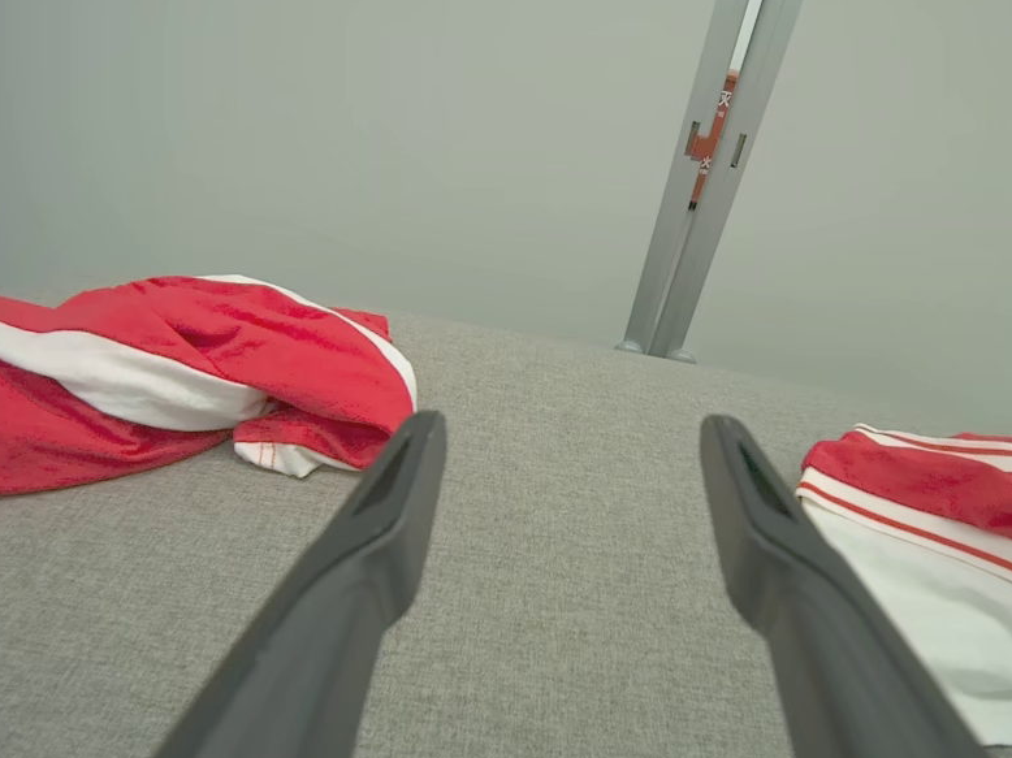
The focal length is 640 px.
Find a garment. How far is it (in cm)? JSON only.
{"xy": [11, 397], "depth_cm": 24.4}
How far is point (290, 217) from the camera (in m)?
0.710
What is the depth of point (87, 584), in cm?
21.4
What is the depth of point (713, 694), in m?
0.221
